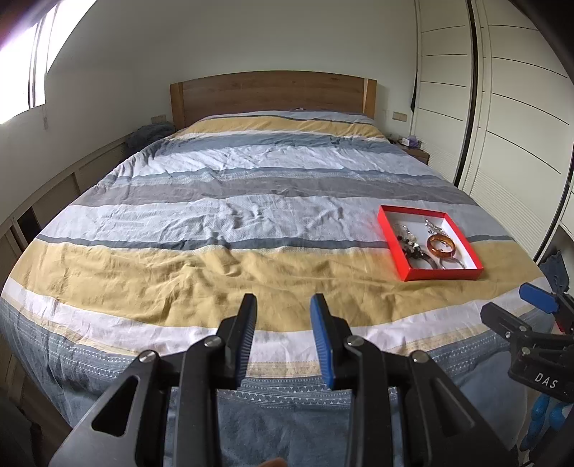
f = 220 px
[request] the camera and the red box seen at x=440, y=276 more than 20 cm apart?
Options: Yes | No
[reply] Yes
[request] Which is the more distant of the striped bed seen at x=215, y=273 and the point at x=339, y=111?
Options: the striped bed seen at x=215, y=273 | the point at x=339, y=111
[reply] the point at x=339, y=111
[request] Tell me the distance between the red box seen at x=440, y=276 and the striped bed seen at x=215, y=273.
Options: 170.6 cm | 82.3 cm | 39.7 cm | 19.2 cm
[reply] 39.7 cm
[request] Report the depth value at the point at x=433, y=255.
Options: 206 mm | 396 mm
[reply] 396 mm
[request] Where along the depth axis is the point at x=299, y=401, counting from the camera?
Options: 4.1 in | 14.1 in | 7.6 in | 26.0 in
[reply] 7.6 in
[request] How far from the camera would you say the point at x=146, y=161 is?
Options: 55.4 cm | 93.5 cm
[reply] 93.5 cm
